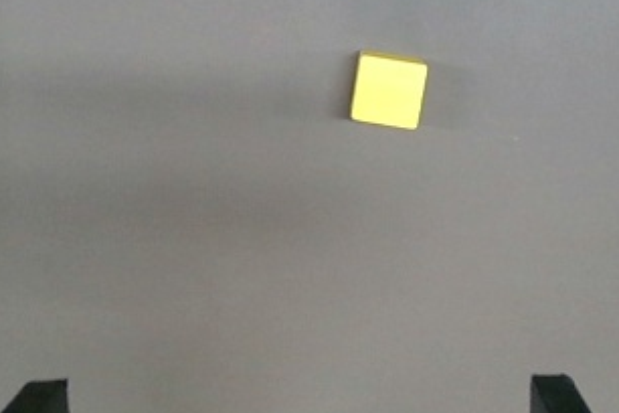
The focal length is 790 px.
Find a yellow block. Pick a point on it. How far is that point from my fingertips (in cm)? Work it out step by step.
Where the fingertips would meet: at (301, 391), depth ~ 16.4 cm
Yellow block: at (391, 81), depth ~ 57.9 cm
Forward = object depth - fingertip depth = 57.9 - 16.4 = 41.5 cm
Right of the fingertips ~ 3.9 cm
Down from the fingertips ~ -7.8 cm
Straight-line distance = sqrt(forward**2 + right**2 + down**2) = sqrt(41.5**2 + 3.9**2 + (-7.8)**2) = 42.4 cm
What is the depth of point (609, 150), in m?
0.631
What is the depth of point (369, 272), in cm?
65.1
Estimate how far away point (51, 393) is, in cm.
15.1
